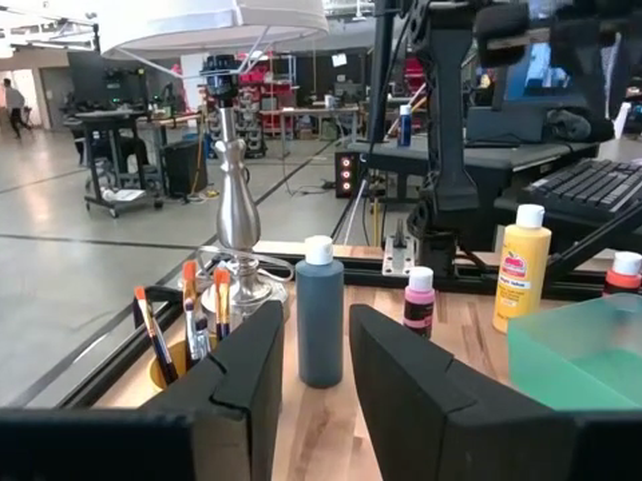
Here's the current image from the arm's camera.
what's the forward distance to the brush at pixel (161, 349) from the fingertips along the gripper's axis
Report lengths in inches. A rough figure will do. 8 inches
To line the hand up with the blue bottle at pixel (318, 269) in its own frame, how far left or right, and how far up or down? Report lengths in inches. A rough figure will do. 1 inch to the right, 4 inches down
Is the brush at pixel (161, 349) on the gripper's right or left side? Left
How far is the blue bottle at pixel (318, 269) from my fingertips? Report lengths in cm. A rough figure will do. 32 centimetres
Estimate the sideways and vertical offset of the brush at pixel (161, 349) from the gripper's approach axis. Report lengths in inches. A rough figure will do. 4 inches left and 6 inches down
